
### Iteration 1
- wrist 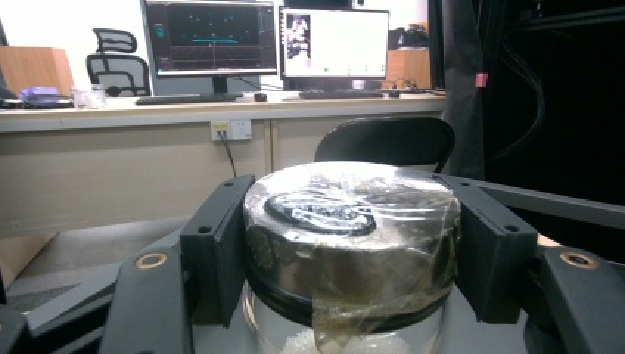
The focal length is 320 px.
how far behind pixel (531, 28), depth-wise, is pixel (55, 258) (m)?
0.37

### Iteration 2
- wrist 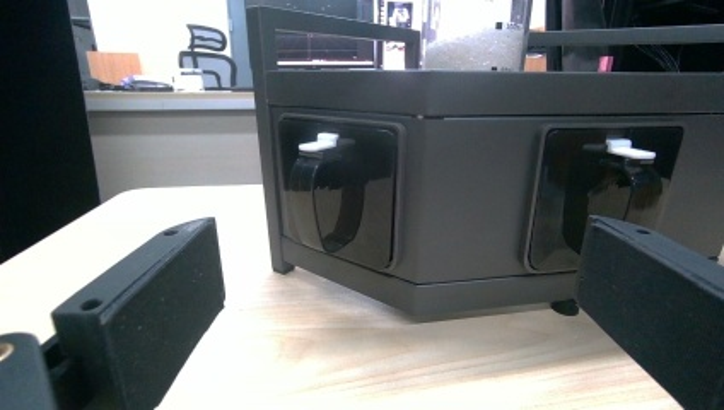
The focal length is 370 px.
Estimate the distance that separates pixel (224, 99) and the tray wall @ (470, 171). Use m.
1.48
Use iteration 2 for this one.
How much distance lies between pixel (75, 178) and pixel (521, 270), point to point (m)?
1.43
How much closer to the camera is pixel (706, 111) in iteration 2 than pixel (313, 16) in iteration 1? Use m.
1.47
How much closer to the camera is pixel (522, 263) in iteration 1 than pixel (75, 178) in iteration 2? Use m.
1.13
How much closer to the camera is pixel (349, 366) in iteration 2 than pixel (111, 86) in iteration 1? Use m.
1.99
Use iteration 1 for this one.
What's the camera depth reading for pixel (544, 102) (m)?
1.26
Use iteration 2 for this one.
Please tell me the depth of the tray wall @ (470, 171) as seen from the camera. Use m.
0.17
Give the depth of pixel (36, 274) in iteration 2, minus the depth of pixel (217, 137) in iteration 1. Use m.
-1.16
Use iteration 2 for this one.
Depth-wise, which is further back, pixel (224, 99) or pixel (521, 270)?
pixel (224, 99)
